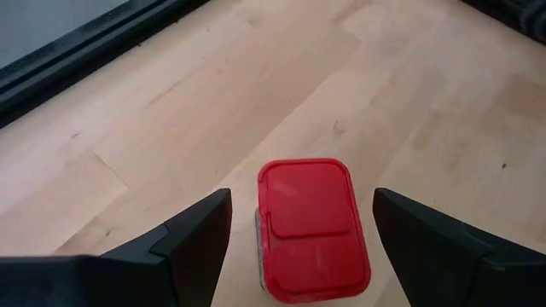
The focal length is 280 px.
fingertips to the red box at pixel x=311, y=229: 0.021 m
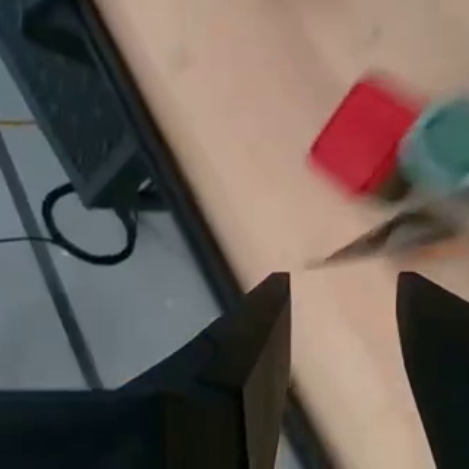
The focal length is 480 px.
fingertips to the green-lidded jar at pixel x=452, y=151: 0.138 m
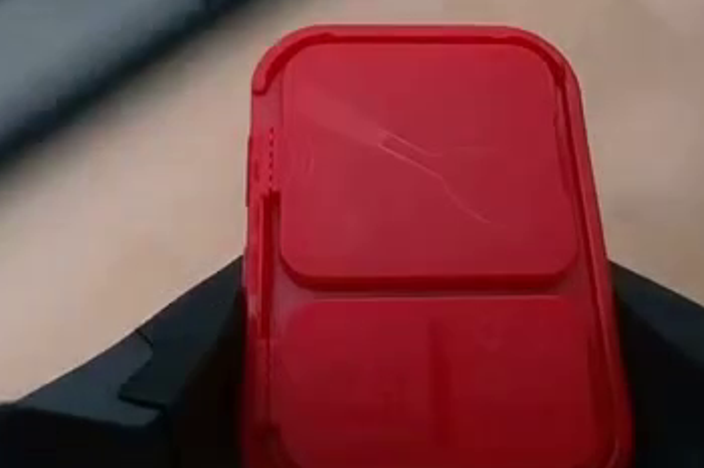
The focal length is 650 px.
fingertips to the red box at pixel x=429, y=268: 0.027 m
